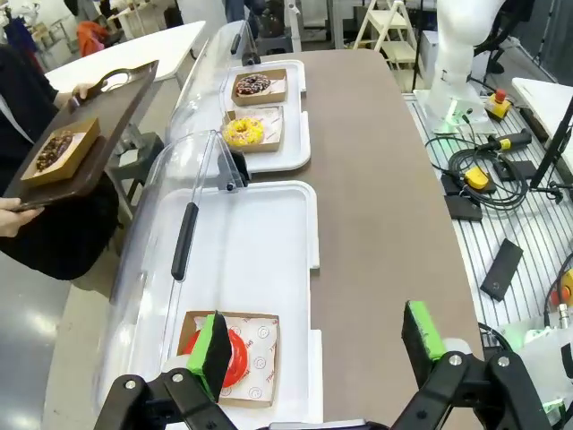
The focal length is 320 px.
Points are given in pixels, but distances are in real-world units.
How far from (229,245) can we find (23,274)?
2.080 m

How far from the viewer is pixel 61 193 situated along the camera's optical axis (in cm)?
40.6

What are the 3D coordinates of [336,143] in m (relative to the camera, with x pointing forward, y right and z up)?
(0.681, 0.108, 0.161)

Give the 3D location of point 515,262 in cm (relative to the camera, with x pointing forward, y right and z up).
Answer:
(59.8, 51.5, -9.7)

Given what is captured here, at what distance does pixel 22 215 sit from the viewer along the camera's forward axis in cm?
40.1

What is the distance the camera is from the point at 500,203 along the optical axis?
2.212 ft

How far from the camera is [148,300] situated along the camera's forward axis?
31.8 cm

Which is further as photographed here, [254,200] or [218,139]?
[254,200]

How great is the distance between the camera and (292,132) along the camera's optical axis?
2.325 ft

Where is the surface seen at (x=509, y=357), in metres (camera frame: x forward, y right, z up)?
(0.083, 0.074, -0.046)

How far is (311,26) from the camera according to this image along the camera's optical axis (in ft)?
10.481

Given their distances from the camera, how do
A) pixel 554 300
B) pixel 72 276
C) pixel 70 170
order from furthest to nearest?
pixel 72 276, pixel 554 300, pixel 70 170

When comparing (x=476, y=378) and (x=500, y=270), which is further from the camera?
(x=500, y=270)

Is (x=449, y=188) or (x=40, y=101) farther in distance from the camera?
(x=449, y=188)

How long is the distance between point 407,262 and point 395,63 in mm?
1981

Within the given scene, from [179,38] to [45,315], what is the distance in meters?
1.712

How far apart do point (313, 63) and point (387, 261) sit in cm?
68.0

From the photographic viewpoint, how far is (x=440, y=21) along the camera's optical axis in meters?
0.712

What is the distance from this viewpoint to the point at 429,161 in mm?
624

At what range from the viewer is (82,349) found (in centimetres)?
137.1

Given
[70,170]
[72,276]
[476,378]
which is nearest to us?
[476,378]

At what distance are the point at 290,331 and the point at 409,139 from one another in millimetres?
481

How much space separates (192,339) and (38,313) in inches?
70.75
